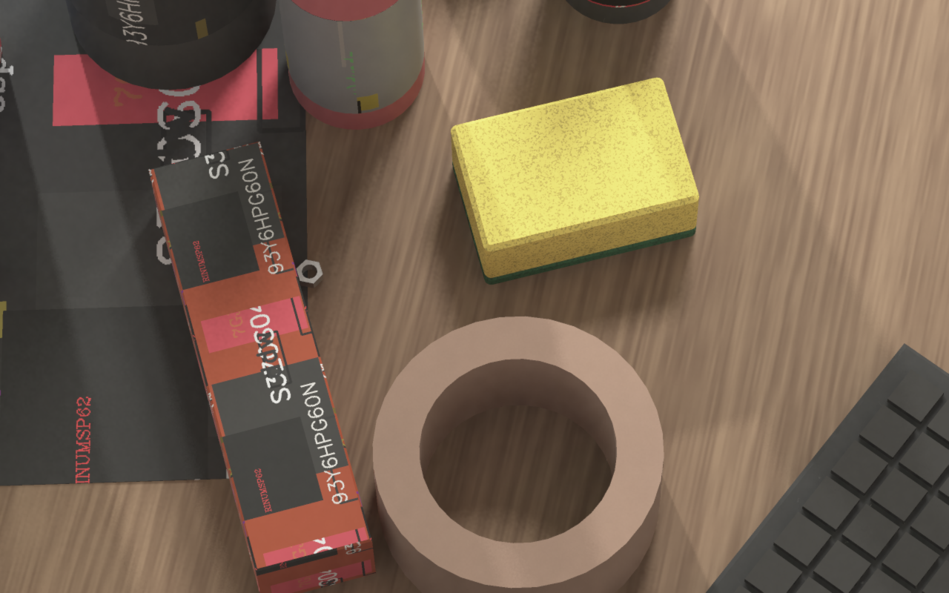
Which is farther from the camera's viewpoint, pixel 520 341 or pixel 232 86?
pixel 232 86

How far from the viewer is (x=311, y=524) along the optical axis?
1423 mm

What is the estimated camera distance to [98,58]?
154.0 cm

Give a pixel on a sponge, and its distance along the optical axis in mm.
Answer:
(574,181), 1484 mm

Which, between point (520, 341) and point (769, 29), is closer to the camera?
point (520, 341)

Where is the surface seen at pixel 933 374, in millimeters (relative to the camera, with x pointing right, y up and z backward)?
(182, -31, -1471)

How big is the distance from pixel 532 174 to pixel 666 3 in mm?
117

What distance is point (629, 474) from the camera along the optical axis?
1420 mm

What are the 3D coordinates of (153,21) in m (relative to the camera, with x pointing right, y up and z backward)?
(-0.129, 0.110, -1.486)

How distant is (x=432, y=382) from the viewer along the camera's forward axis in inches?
56.55

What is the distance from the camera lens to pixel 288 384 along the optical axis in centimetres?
144.7

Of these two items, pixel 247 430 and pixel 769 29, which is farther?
pixel 769 29

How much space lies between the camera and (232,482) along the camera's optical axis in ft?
4.696

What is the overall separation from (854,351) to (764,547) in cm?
9.8

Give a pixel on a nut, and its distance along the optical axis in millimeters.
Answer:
[307,267], 1506 millimeters

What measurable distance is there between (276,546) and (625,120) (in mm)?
228

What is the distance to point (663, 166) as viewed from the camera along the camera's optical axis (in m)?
1.486

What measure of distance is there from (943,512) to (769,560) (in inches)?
2.79

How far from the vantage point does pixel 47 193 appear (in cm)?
152.4
